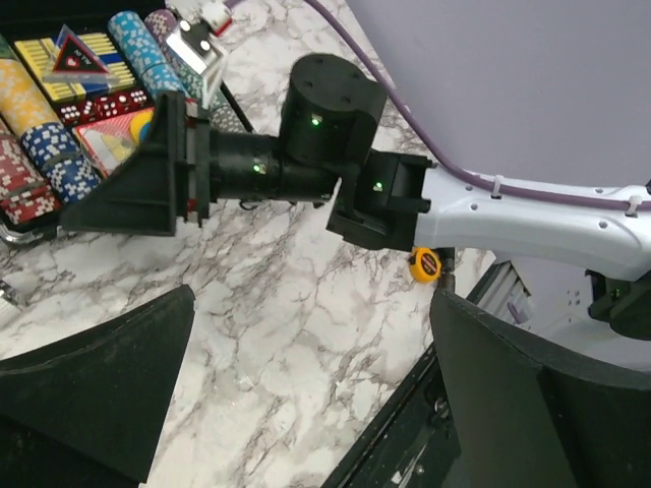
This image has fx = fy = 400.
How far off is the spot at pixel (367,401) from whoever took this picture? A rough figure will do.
55 cm
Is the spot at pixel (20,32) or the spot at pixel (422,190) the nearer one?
the spot at pixel (422,190)
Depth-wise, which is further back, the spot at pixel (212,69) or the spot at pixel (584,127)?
the spot at pixel (584,127)
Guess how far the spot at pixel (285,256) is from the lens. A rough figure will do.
54 cm
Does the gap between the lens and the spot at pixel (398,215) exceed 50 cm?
no
